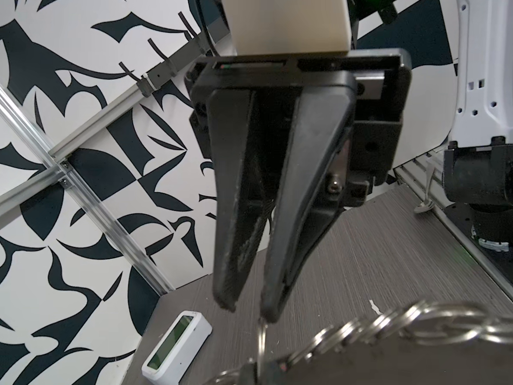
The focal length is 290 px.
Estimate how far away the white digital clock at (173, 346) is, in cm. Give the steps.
Real size ≈ 7.6 cm
Opposite edges: (161, 337), (192, 360)
Size in the image = sqrt((192 - 161)^2 + (360 - 337)^2) = 39 px
Distance from the camera = focal length * real size / size in the image = 290 * 7.6 / 39 = 56.5 cm
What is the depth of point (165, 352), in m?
0.55
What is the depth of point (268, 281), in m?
0.10
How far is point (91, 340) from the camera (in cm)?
64.8
